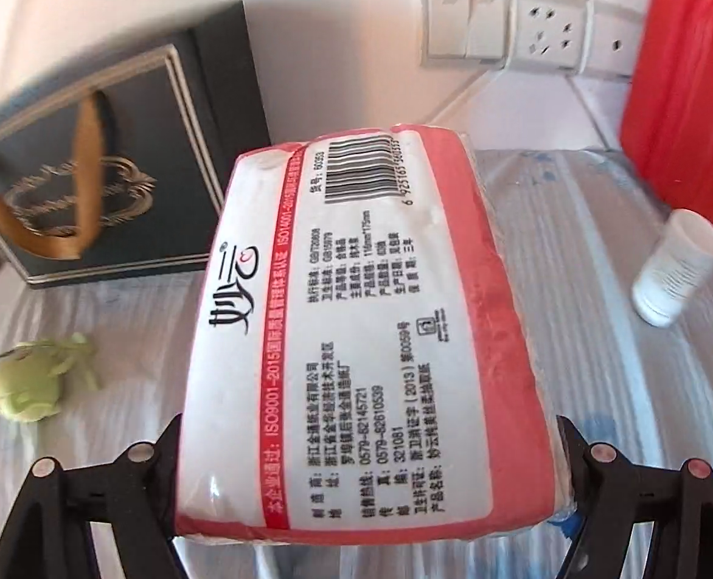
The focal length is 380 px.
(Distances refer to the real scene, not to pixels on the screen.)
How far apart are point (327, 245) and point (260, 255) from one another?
0.049 feet

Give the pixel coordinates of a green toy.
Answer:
(33, 376)

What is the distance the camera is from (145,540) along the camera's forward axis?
45 millimetres

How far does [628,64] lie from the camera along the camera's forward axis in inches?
9.59

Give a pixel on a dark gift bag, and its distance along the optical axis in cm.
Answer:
(84, 182), 18.9 cm

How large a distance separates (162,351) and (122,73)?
165mm

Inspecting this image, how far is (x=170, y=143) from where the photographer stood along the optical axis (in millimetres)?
182

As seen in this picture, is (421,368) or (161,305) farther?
(161,305)

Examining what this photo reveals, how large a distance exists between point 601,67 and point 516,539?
385 millimetres

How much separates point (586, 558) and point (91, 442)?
241 mm

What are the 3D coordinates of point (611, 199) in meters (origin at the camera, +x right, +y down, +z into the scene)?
(0.223, -0.077, 0.266)

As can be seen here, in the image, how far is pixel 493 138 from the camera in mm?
325

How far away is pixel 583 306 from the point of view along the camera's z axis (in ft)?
0.671

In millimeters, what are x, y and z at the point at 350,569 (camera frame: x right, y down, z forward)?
(-4, 123, 131)

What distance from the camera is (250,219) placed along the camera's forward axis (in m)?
0.086

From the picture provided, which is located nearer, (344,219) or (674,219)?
(344,219)

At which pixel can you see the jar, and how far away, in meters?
[674, 267], 0.150 meters

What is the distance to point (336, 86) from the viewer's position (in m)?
0.280

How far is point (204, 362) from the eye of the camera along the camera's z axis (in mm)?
70
